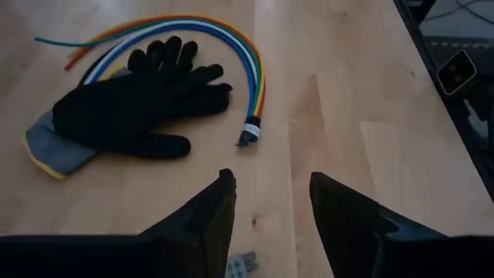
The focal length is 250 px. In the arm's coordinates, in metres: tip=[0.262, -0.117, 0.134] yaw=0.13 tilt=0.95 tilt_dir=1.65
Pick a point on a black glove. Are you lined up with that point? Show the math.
Black glove: at (106, 114)
Spot straight below the gripper: (248, 249)
Gap right in the picture ≈ -0.149 m
Gap up in the picture ≈ 0.119 m
Picture right, in the arm's axes = (cos(yaw), sin(yaw)) = (cos(0.13), sin(0.13)) = (0.992, 0.130)
Picture up, in the arm's axes = (-sin(yaw), cos(yaw)) = (-0.130, 0.992)
Move = gap right × picture right + gap up × picture up = -0.149 × (0.992, 0.130) + 0.119 × (-0.130, 0.992) = (-0.163, 0.099) m
Goal = tip + move = (0.262, -0.117) + (-0.163, 0.099) = (0.099, -0.018) m
Length of the move = √((-0.163)² + 0.099²) = 0.191 m
Lined up (within 0.02 m)? 0.191 ≥ 0.02, so no
